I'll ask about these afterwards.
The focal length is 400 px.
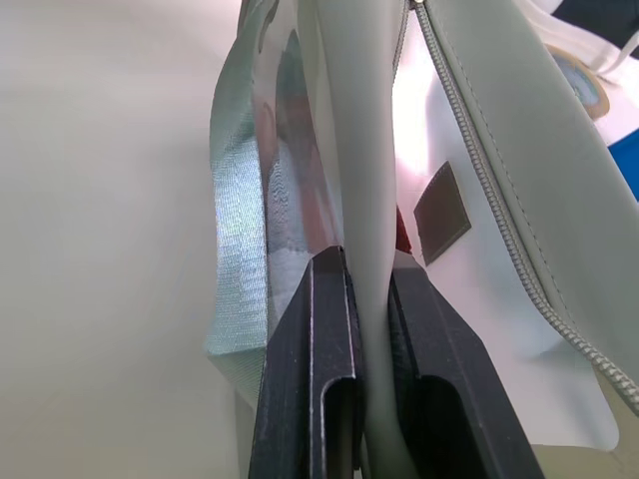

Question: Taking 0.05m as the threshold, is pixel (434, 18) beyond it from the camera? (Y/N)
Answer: Y

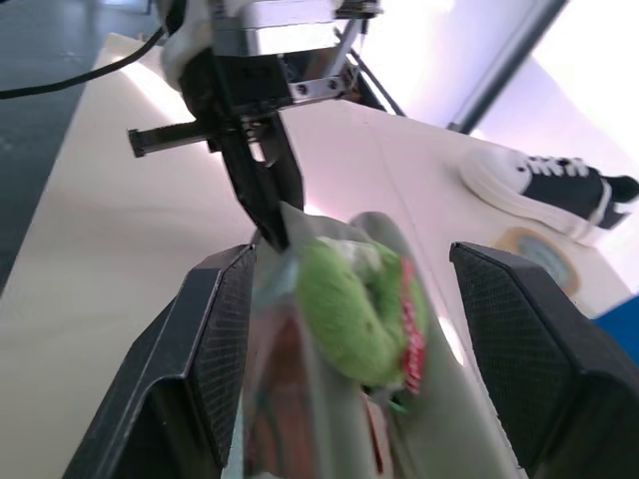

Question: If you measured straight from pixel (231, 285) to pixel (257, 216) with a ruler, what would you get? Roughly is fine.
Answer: approximately 0.14m

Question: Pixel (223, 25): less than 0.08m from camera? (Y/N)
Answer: N

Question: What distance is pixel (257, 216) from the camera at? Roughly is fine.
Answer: approximately 0.21m

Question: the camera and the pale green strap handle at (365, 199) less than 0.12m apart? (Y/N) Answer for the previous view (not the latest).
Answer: Y

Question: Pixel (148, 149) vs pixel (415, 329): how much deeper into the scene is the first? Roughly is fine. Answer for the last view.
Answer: approximately 0.05m

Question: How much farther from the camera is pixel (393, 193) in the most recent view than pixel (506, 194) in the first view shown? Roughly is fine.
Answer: 0.44m

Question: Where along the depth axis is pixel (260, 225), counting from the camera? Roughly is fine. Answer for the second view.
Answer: approximately 0.22m

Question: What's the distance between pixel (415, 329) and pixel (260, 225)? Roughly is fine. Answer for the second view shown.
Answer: approximately 0.10m

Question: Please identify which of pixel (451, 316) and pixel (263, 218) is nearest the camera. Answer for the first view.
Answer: pixel (451, 316)

